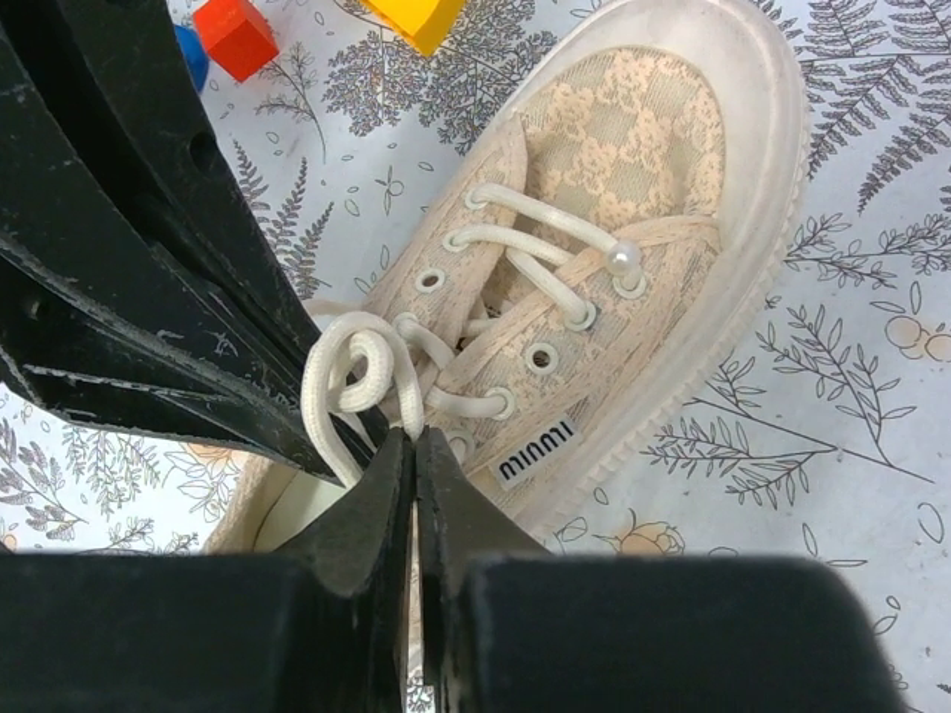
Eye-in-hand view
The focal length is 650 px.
* **gap fingertips the yellow block seen at (424, 33) (cm):** 18.8
